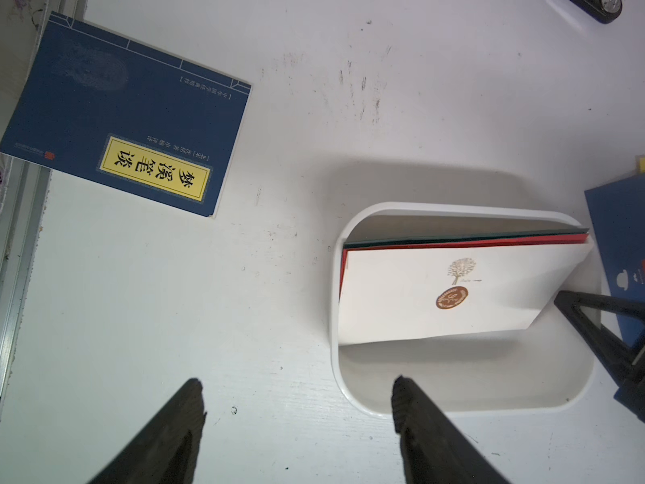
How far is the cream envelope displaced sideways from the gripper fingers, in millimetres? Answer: right by 125
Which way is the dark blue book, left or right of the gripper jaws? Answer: left
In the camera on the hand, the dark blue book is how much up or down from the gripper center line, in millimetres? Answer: up by 66
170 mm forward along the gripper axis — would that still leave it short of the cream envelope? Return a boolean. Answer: False
